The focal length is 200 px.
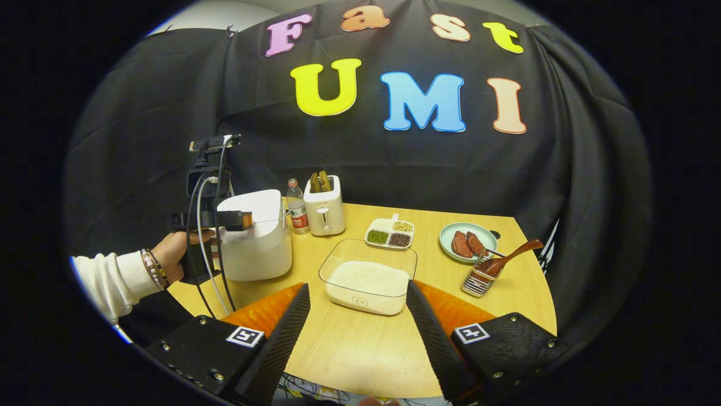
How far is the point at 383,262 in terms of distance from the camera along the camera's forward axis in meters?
0.539

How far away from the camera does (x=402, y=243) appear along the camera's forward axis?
600 millimetres

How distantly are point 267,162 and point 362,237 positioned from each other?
0.651 meters

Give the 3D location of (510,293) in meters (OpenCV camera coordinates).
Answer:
(0.396, 0.267, 0.356)

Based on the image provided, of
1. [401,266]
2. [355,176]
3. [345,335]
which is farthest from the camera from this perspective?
[355,176]

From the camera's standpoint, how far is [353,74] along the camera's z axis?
67.0 cm

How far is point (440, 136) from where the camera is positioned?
733mm

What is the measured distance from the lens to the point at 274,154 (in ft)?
2.919

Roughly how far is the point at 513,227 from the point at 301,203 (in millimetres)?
808

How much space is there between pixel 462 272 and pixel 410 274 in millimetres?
151

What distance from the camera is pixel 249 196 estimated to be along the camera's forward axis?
0.604m

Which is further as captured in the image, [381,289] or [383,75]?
[383,75]

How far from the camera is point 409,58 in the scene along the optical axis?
0.593 meters

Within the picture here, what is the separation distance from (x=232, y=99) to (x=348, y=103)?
634 millimetres

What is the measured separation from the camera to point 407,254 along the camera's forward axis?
566 mm

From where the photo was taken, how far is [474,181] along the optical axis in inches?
30.40

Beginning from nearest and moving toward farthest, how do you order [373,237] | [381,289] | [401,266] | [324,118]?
[381,289] < [401,266] < [373,237] < [324,118]

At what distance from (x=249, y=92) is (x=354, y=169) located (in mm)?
710

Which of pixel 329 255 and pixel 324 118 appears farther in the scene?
pixel 324 118

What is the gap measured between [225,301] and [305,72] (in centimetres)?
101.2

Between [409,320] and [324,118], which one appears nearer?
[409,320]

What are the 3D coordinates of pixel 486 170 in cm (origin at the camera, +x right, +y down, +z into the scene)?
(55.0, -15.9, 73.3)

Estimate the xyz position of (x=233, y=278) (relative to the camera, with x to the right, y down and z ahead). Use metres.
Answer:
(-0.349, 0.235, 0.432)
